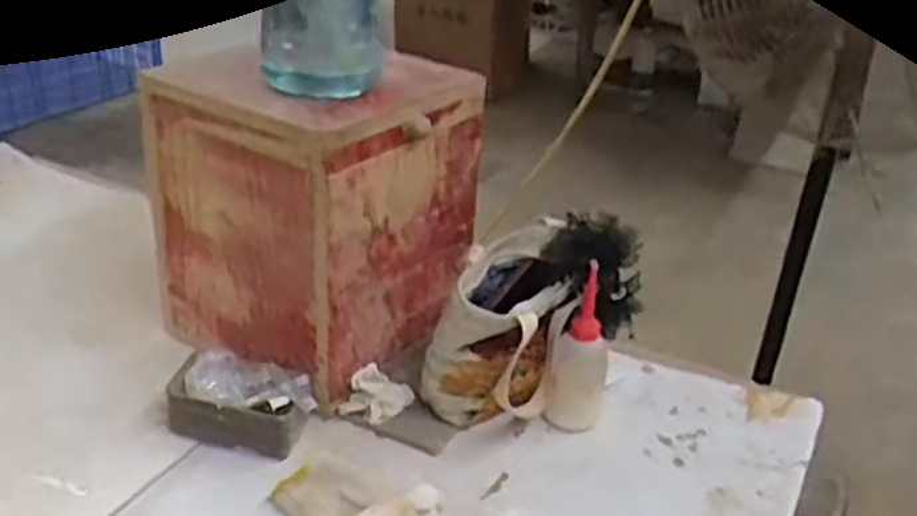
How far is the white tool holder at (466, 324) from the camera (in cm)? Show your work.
Edge pixels: (539, 218), (469, 425)
Real span ≈ 22.2 cm
Span in pixels = √((539 − 469)² + (425 − 218)²) = 219 px
Focal length ≈ 900 px
Distance = focal length × real span ÷ span in pixels = 900 × 22.2 ÷ 219 = 91.2 cm
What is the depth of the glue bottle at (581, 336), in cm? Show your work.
Edge pixels: (594, 259), (570, 433)
Real span ≈ 17.5 cm
Span in pixels = √((594 − 570)² + (433 − 259)²) = 176 px
Distance = focal length × real span ÷ span in pixels = 900 × 17.5 ÷ 176 = 89.5 cm
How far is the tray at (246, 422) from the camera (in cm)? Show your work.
Edge pixels: (167, 383), (292, 449)
Real span ≈ 13.6 cm
Span in pixels = √((292 − 167)² + (449 − 383)²) = 141 px
Distance = focal length × real span ÷ span in pixels = 900 × 13.6 ÷ 141 = 86.8 cm
